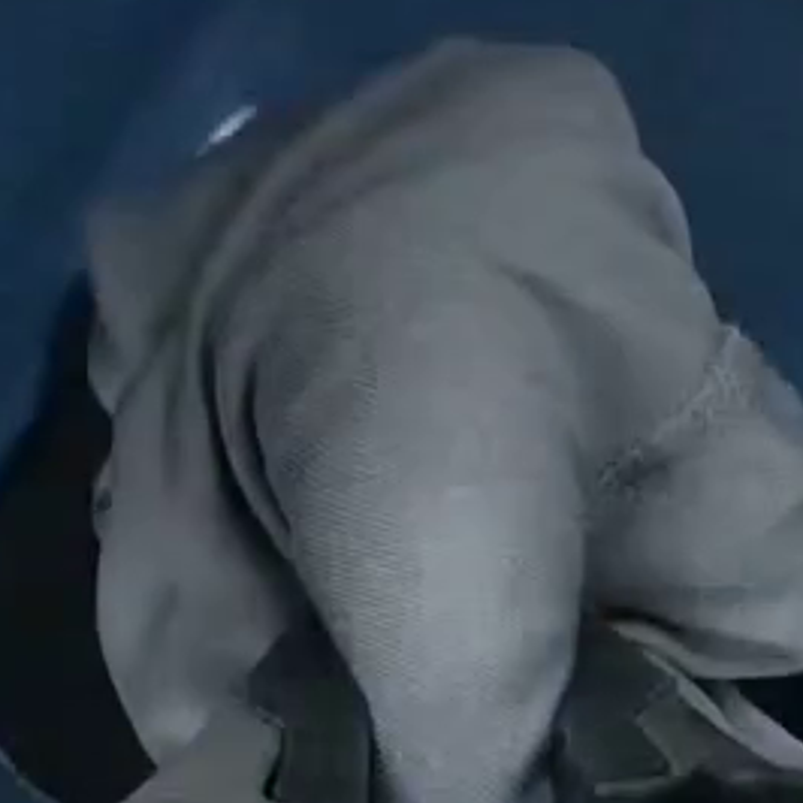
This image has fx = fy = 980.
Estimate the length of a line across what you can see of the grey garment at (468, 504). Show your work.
Physical size ~ 8.1 cm
Edges: (135, 716), (739, 333)
Size in the image = sqrt((739 - 135)**2 + (716 - 333)**2) = 715 px
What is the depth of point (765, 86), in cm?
22.1
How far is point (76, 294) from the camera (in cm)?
22.3
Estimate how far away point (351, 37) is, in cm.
21.9
